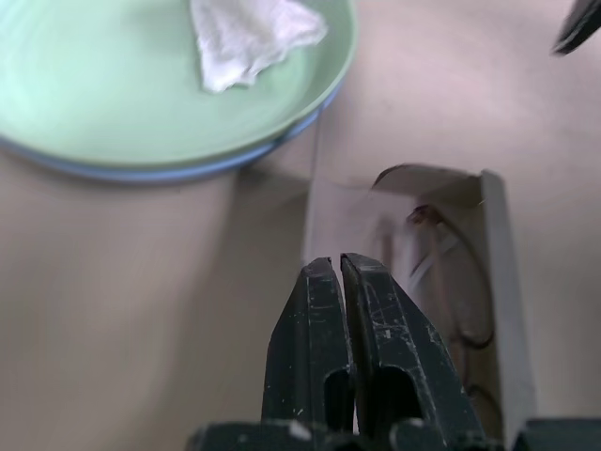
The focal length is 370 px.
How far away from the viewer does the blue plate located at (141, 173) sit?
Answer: 129 mm.
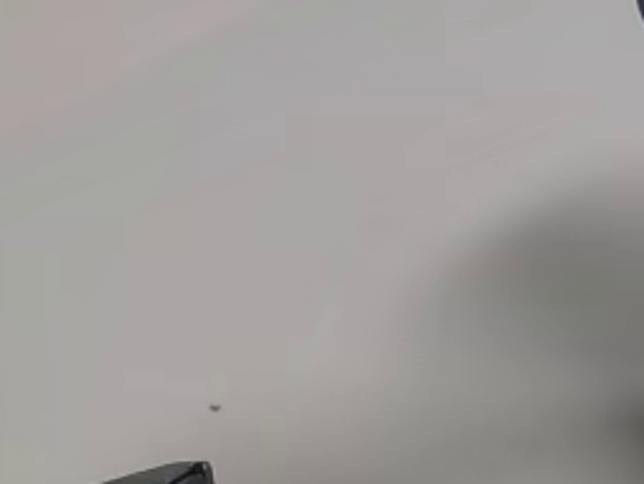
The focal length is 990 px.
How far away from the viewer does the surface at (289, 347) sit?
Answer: 234 mm.
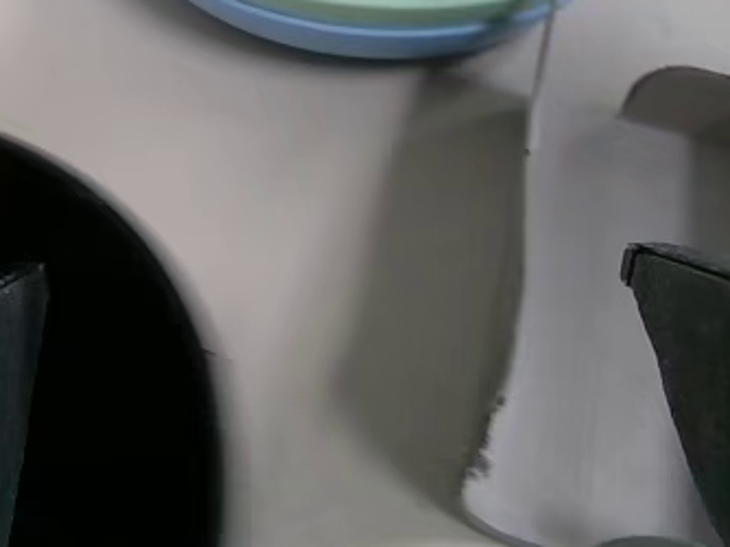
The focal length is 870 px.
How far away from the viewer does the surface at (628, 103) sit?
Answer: 287 mm.
